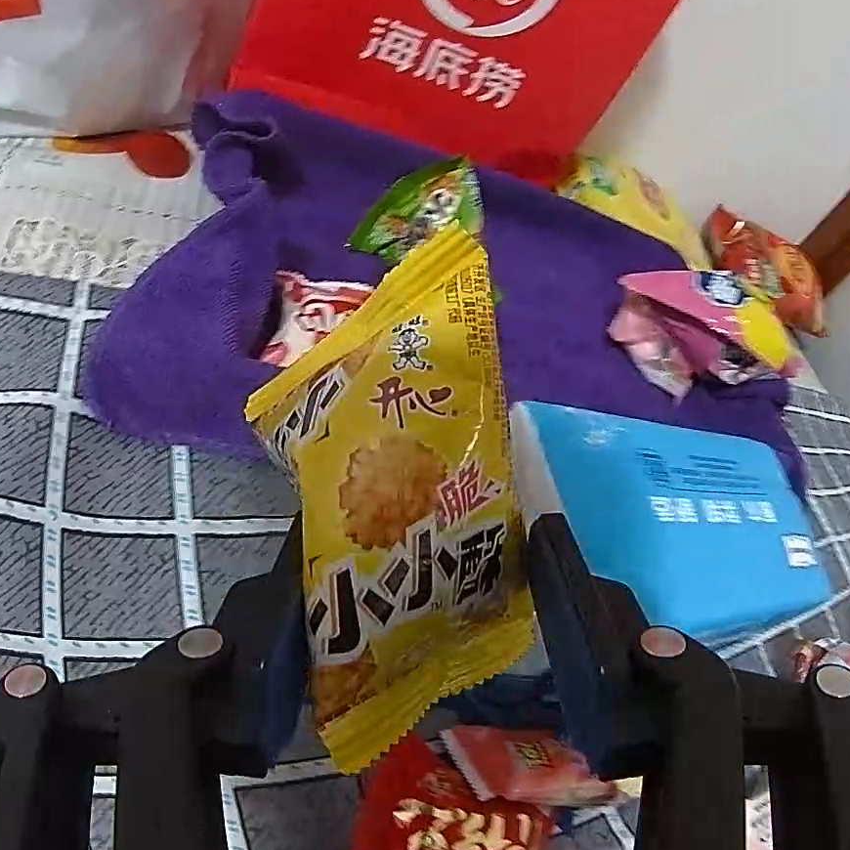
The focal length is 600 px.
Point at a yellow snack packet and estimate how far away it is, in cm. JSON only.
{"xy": [388, 431], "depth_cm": 9.7}
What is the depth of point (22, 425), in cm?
16.0
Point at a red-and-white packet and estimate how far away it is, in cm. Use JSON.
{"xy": [529, 766], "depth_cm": 14.4}
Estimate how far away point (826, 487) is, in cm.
38.7
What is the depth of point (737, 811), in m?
0.044
